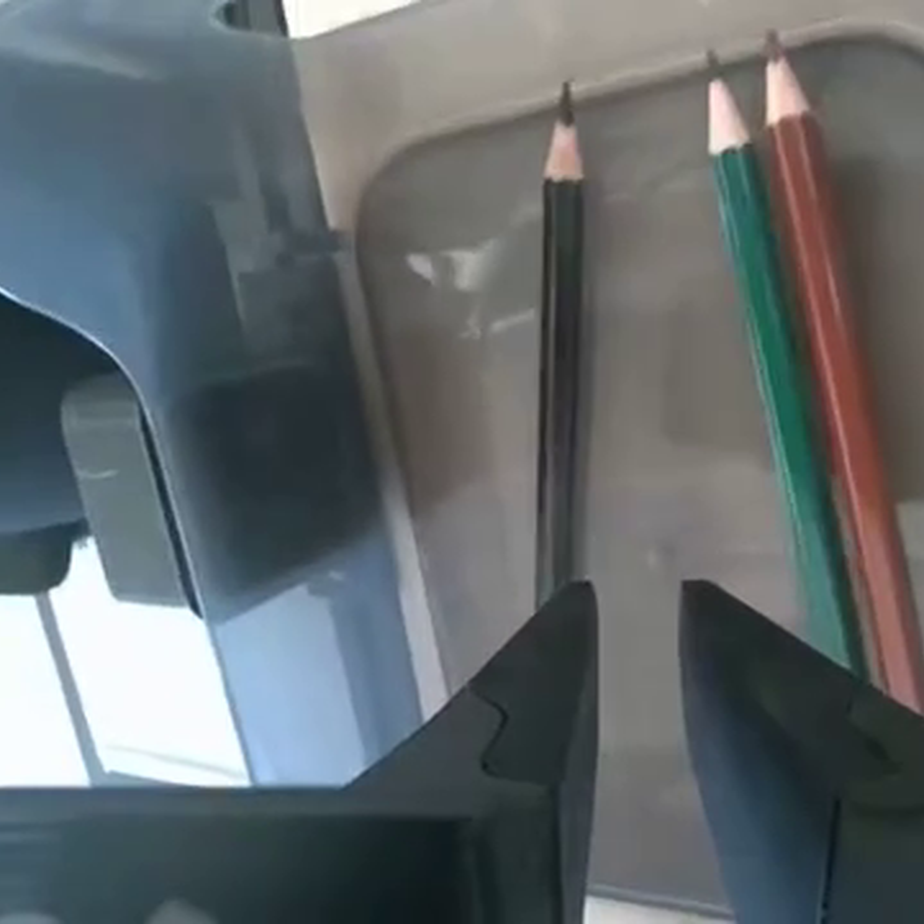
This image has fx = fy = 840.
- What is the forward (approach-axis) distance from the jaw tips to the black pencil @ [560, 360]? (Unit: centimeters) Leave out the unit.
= 5.7
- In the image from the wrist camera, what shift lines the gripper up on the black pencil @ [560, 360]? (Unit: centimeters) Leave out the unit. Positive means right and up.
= (-1.0, +2.0)
